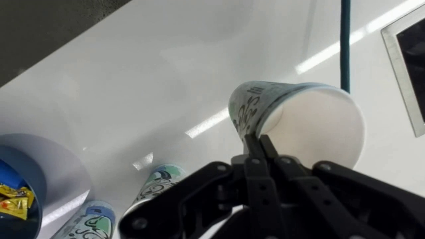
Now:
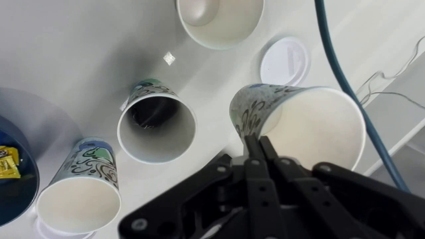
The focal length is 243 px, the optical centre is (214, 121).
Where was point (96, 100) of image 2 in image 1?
[118, 170]
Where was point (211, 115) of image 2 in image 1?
hidden
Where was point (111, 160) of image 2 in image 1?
[108, 234]
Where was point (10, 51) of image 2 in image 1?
[66, 113]
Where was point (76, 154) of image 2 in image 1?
[80, 219]
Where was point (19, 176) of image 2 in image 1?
[25, 218]
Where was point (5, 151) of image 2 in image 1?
[24, 192]
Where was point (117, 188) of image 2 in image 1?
out of view
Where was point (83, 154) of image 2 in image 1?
[85, 222]
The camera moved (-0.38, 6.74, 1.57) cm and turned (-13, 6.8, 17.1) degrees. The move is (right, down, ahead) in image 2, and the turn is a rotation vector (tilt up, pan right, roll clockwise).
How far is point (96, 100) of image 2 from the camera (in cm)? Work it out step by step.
In image 1: (118, 170)
Lens distortion: small
Without the rotation = (118, 170) rotated by (13, -6.8, -17.1) degrees = (98, 147)
Disparity in y = 147 - 100 = 47 px
Pixels from centre = 147 - 121 = 26 px
Depth = (focal length × move down - pixels from centre × move ahead) / disparity = (243 × 6.74 - 26 × 1.57) / 47 = (1637.82 - 40.82) / 47 = 1597 / 47 = 34.0 cm
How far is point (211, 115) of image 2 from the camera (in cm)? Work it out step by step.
In image 1: hidden, so can't triangulate
Depth by eye ≈ 41.3 cm
